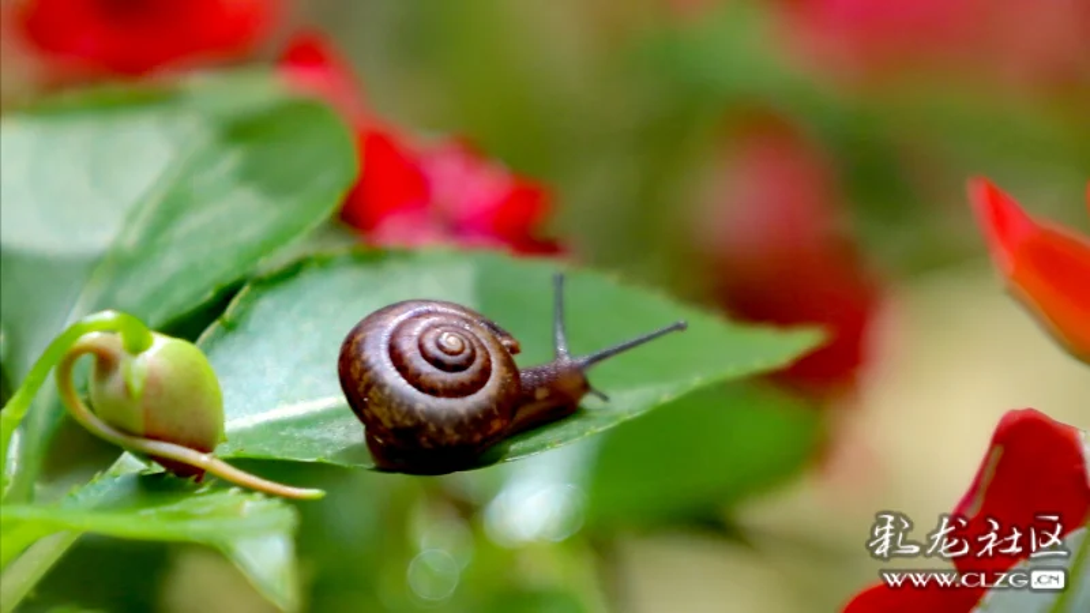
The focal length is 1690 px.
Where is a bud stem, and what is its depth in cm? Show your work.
Location: (158, 446)
Endpoints: (57, 383), (319, 497)
Size in the image = sqrt((319 - 57)**2 + (497 - 383)**2) = 286 px
True size ~ 2.1 cm
Distance = focal length * true size / size in the image = 1690 * 2.1 / 286 = 12.4 cm
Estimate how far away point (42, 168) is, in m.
0.163
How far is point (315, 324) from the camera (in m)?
0.148
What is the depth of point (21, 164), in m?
0.162
